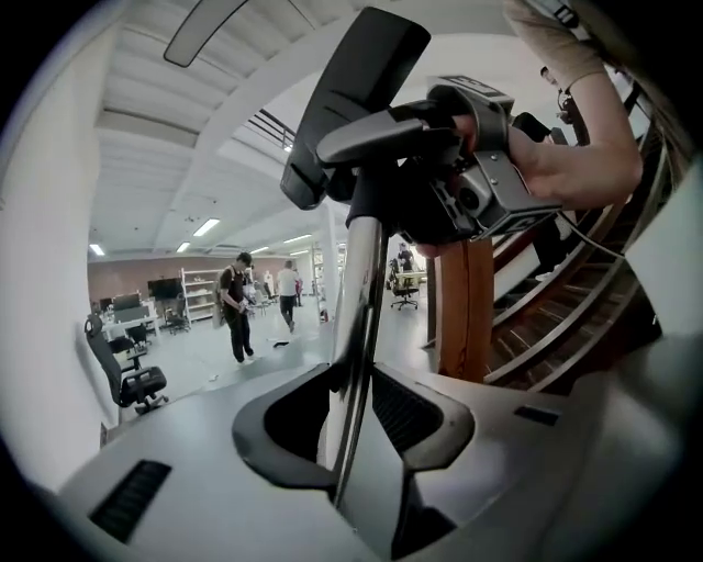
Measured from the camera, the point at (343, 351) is 10.1 cm away.
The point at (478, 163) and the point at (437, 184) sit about 3.9 cm from each other.
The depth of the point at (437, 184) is 12.1 cm.
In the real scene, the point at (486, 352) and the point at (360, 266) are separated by 54.2 cm, point to point.
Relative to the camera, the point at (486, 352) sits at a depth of 39.4 cm.
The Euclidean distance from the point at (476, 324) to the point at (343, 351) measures 47.2 cm.
